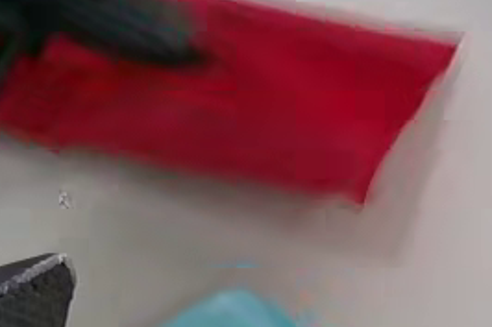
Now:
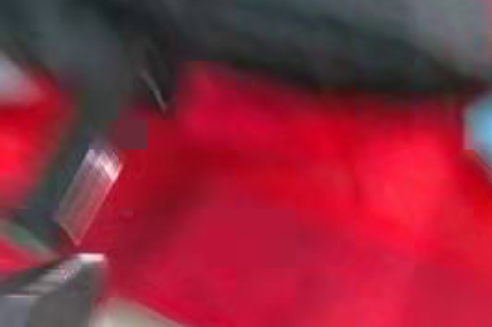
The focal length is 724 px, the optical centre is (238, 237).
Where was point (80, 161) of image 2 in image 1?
moved
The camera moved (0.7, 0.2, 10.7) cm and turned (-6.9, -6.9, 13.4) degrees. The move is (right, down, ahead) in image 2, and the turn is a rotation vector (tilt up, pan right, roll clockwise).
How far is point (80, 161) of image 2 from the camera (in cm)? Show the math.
Same point in image 1: it moved, so can't triangulate
Depth by eye ≈ 14.3 cm
